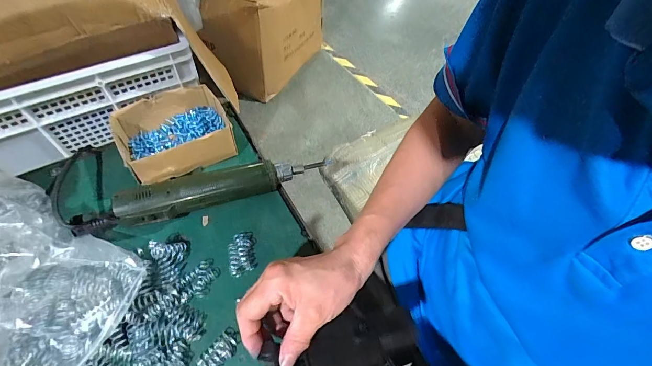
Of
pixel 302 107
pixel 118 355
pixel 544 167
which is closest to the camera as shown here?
pixel 544 167

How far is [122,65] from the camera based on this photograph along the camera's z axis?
0.752 metres

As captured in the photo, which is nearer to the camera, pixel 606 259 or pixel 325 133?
pixel 606 259

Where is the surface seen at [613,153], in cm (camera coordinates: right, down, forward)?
(16.2, -1.6, 19.6)

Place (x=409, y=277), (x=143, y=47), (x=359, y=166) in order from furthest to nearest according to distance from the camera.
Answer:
(x=143, y=47), (x=359, y=166), (x=409, y=277)

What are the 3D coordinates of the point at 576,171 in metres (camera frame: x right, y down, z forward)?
(0.156, -0.007, 0.216)

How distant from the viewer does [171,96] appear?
46.5 centimetres

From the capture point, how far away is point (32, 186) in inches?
15.77

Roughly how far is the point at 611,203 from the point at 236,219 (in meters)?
0.353

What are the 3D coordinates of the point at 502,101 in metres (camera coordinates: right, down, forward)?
(0.143, -0.067, 0.282)

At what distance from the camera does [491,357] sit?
0.345 meters

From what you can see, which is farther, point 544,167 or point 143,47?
point 143,47

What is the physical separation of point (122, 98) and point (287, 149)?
0.569m

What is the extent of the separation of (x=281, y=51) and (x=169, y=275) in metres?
1.170

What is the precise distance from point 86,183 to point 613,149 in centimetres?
51.1

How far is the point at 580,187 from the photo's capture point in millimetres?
215

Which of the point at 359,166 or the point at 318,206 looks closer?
the point at 359,166

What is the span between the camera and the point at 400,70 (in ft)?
5.255

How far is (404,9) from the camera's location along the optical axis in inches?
75.23

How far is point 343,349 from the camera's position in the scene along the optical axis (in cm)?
30.8

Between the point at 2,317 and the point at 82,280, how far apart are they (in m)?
0.067

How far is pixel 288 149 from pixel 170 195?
0.886 metres

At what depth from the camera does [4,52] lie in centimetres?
60.2
